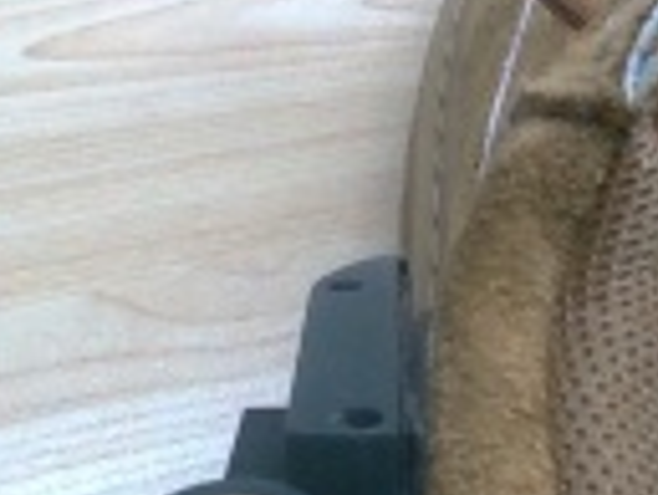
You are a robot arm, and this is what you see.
The spot at (x=109, y=487) — depth? (Unit: cm) Roughly is fine. Digits only.
21
Is distance camera to the spot at (x=99, y=145) smaller than 60 cm?
yes
Camera distance of the spot at (x=298, y=48)? (Unit: cm) Roughly is fine. Digits only.
25
